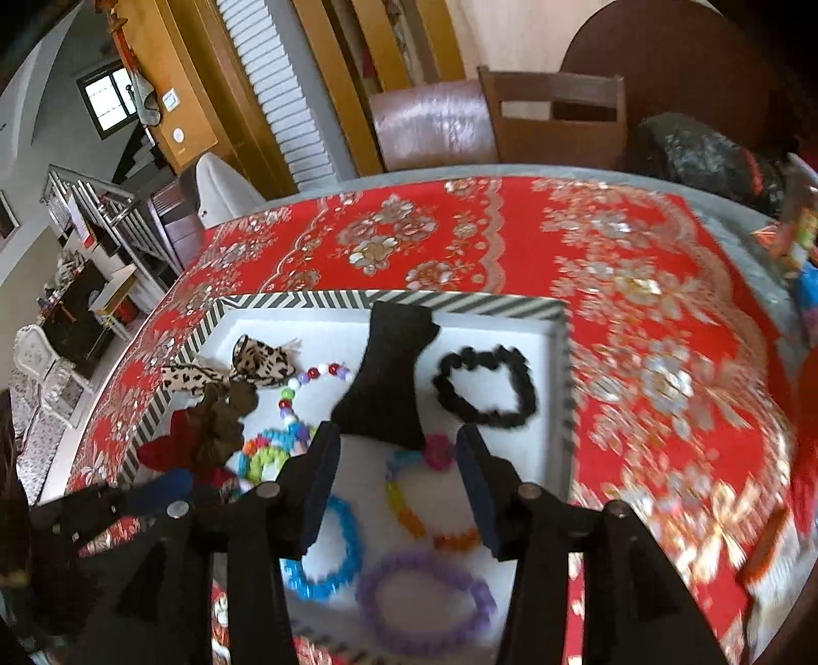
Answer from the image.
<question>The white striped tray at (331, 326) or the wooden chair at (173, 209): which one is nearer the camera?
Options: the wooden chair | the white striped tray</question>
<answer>the white striped tray</answer>
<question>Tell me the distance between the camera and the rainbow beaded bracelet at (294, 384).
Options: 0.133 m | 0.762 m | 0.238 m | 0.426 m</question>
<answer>0.238 m</answer>
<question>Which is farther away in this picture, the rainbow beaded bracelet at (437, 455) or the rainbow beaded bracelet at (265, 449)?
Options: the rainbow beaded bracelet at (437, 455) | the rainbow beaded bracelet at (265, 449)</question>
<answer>the rainbow beaded bracelet at (265, 449)</answer>
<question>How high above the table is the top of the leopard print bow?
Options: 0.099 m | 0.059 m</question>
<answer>0.059 m</answer>
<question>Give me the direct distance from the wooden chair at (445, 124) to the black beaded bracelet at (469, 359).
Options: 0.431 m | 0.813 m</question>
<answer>0.813 m</answer>
